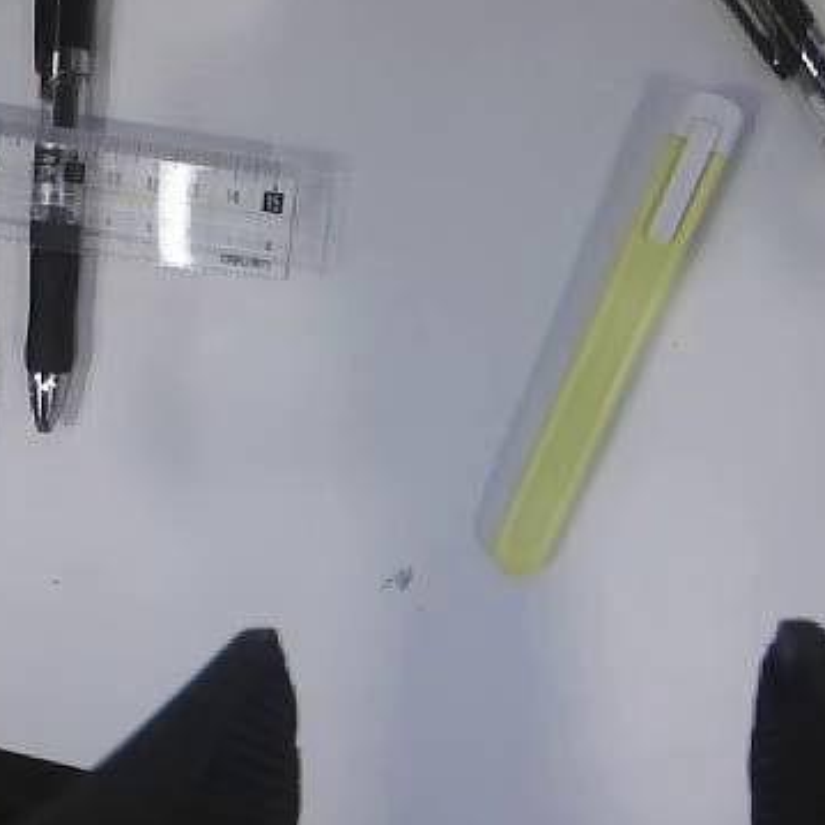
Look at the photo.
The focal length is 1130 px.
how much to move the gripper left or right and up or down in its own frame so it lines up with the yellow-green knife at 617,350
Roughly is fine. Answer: 28 mm right / 27 mm down
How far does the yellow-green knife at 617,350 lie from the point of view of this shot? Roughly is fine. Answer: Approx. 280 mm
